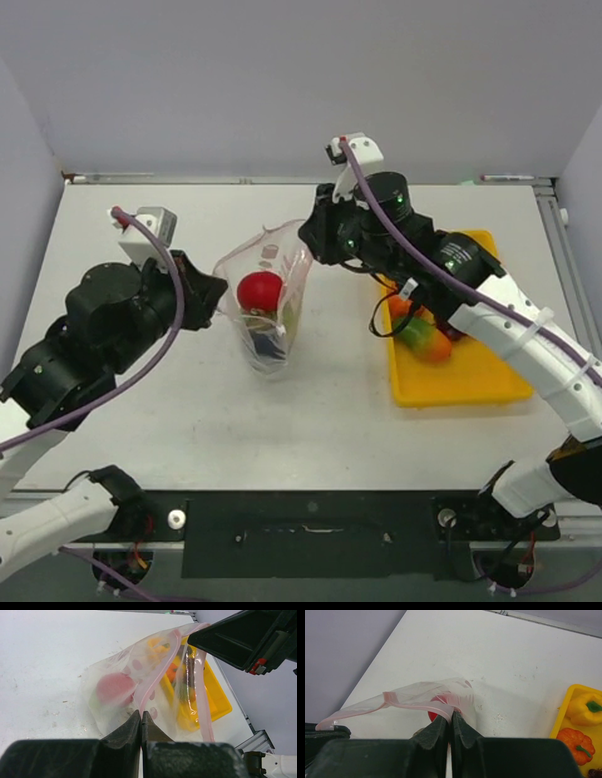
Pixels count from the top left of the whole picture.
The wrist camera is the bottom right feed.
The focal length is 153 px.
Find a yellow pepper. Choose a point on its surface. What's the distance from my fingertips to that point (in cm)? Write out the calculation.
Where the fingertips would meet: pixel (449, 712), depth ≈ 14.9 cm
Yellow pepper: pixel (583, 709), depth ≈ 33.5 cm
Forward = object depth - fingertip depth = 33.5 - 14.9 = 18.6 cm
Right of the fingertips ≈ 29.7 cm
Down from the fingertips ≈ 1.7 cm
Straight-line distance = √(forward² + right² + down²) = √(18.6² + 29.7² + 1.7²) = 35.1 cm
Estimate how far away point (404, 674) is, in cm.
60.5
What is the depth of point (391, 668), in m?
0.63
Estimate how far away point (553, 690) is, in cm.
44.1
